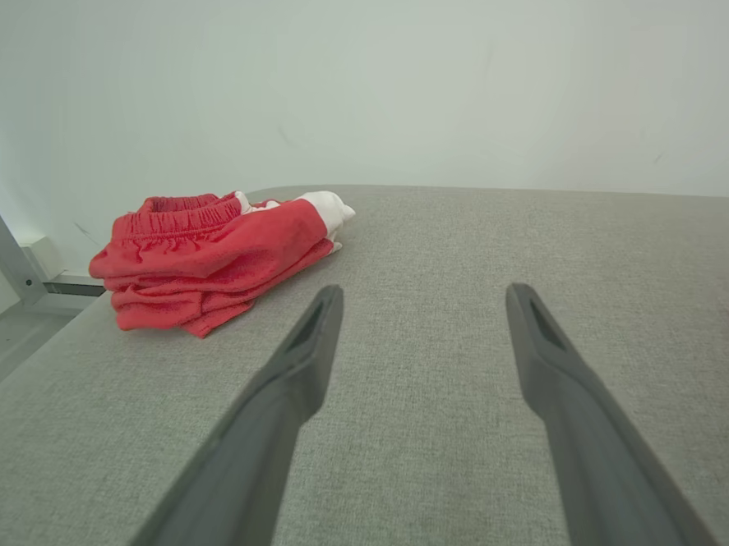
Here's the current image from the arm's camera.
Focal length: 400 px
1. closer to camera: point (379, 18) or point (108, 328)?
point (108, 328)
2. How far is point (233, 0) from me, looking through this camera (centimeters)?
59.3 cm
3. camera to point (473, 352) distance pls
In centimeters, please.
23.7 cm
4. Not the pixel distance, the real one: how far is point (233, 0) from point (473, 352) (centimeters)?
61.5 cm
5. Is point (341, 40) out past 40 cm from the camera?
yes
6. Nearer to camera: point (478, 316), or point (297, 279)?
point (478, 316)
